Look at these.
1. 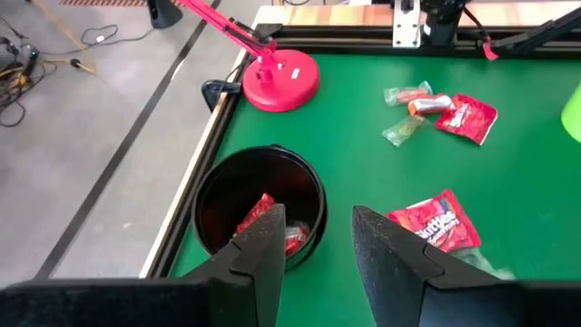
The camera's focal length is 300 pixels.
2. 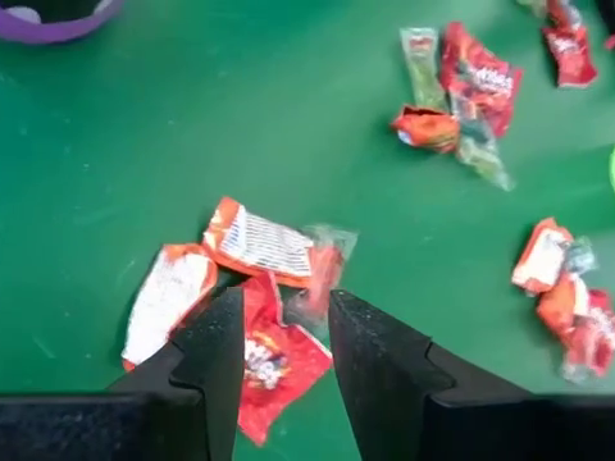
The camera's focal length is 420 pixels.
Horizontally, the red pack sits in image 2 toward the right.
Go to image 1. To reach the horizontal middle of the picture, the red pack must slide left.
